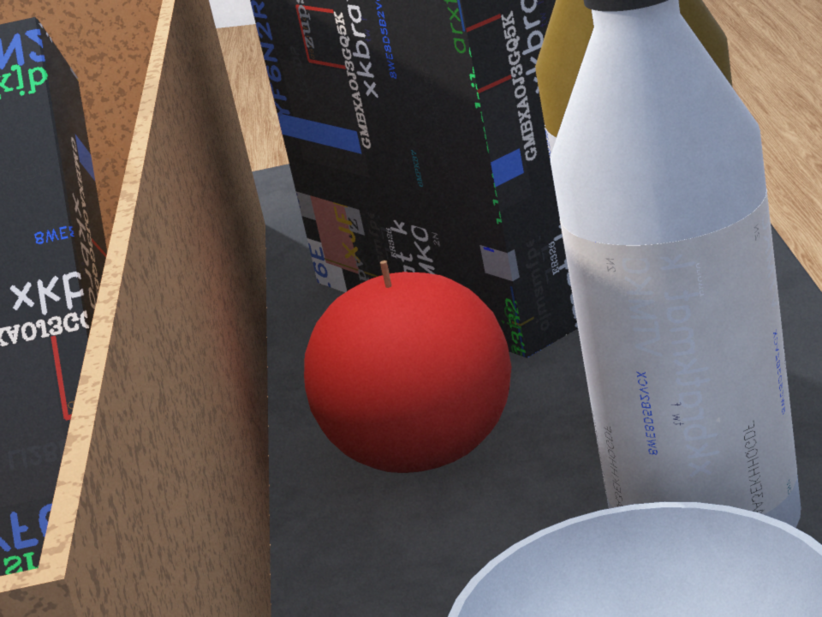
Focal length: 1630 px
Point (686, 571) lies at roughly 20.1 in from the camera.
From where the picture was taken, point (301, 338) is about 30.0 in away.
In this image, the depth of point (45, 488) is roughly 19.9 in.
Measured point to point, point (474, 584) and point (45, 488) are 5.3 in apart.
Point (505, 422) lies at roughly 25.7 in from the camera.
